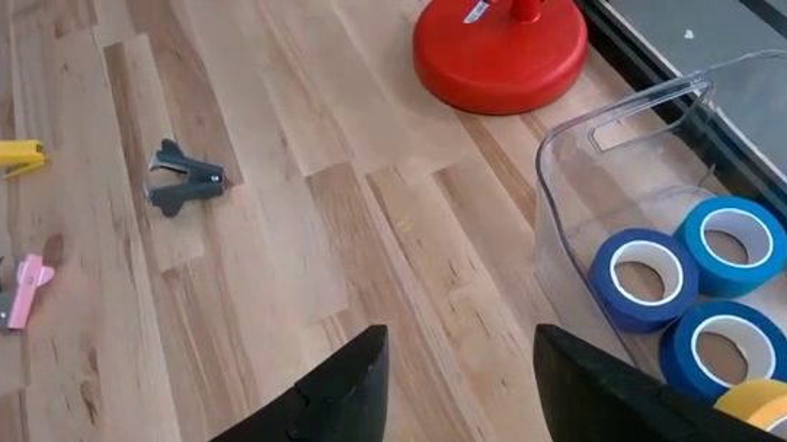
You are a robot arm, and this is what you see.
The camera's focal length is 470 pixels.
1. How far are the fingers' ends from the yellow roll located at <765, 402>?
0.198 m
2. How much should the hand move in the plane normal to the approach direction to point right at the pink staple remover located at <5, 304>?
0.305 m left, 0.087 m down
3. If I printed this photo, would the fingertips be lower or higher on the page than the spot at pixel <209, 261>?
lower
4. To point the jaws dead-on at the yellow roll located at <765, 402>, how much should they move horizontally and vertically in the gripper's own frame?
0.154 m right, 0.086 m down
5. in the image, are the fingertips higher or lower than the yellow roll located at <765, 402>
higher
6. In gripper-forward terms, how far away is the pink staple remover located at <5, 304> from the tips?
0.199 m
